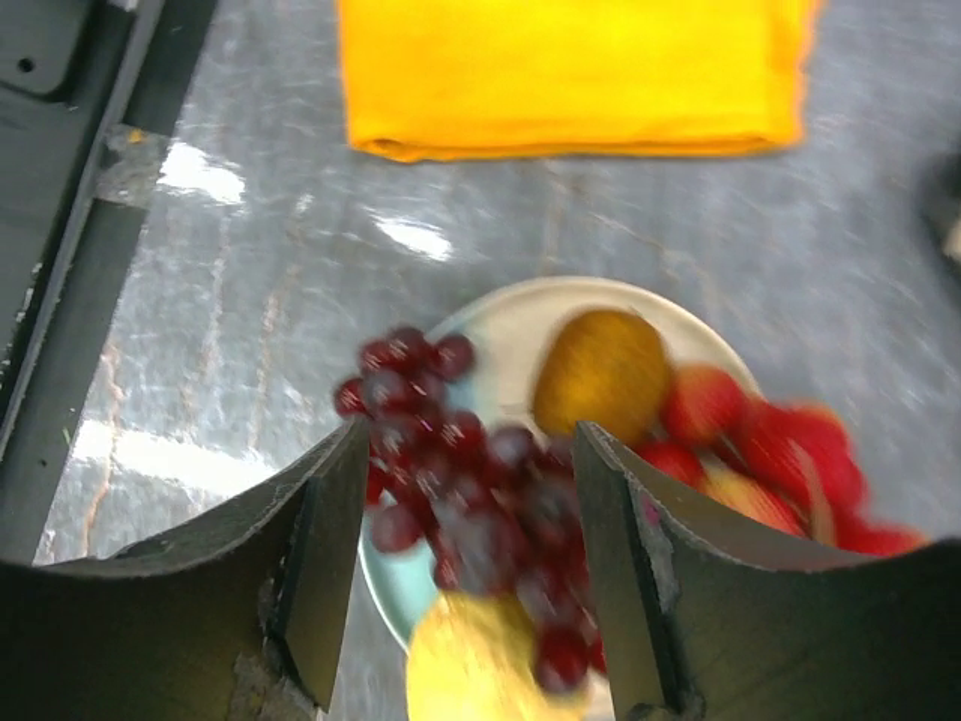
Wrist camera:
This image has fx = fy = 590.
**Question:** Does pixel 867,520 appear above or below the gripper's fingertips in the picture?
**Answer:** Below

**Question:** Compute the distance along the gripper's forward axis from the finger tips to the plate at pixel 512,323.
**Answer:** Roughly 11.2cm

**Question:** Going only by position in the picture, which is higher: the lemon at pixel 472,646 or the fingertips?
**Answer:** The fingertips

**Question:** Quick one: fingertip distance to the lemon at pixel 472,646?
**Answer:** Roughly 10.5cm

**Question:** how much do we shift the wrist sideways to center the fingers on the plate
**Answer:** Right: 1.9cm

